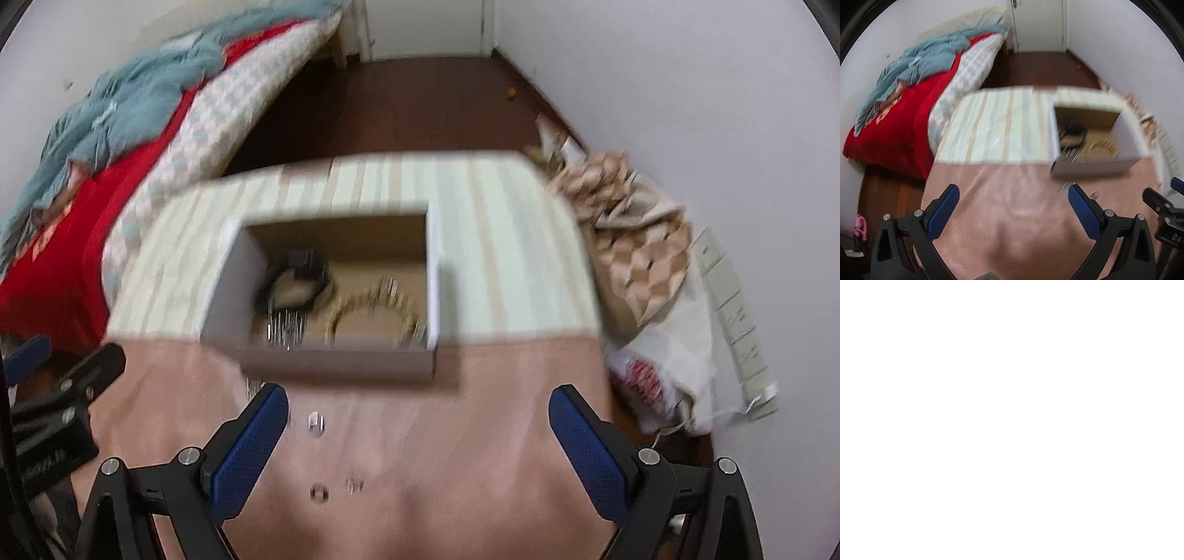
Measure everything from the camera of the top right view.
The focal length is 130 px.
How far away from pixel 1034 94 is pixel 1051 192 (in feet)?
0.920

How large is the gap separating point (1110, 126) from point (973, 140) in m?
0.335

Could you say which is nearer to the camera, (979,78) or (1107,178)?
(1107,178)

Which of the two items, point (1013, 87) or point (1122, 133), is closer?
point (1122, 133)

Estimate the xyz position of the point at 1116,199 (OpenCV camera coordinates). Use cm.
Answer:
(20.2, 10.4, 18.3)

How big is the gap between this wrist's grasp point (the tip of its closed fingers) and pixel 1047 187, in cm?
11.6

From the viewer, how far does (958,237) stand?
7.11 inches

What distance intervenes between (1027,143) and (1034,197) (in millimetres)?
114

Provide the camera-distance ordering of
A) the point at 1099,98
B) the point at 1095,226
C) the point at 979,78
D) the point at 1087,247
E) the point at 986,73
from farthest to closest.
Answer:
the point at 986,73 > the point at 979,78 > the point at 1099,98 > the point at 1087,247 > the point at 1095,226

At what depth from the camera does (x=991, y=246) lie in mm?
172

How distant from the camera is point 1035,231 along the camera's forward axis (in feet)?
0.593

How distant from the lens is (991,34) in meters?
1.068

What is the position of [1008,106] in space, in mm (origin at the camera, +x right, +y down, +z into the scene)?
(-13, -111, 349)

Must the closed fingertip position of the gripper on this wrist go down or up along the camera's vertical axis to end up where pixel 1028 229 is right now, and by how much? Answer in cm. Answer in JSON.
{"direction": "down", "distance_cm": 10.2}

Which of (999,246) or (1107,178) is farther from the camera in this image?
(1107,178)

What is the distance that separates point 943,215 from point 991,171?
17.6 centimetres

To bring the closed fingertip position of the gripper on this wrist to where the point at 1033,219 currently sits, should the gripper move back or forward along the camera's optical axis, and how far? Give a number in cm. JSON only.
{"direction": "forward", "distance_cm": 6.2}

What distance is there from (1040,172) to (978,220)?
5.60 inches

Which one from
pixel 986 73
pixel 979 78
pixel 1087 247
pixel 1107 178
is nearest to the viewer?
pixel 1087 247

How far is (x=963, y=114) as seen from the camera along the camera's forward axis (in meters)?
0.355

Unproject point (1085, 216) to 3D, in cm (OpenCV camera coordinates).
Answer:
(5.1, 4.9, 7.3)

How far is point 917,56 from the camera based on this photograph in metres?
0.566

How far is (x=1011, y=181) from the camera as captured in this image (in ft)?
0.772

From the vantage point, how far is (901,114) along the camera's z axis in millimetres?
327

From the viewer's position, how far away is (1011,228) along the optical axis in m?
0.188

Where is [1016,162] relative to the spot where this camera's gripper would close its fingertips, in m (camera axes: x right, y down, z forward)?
(0.007, -0.004, 0.125)

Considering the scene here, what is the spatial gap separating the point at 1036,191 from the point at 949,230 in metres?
0.181
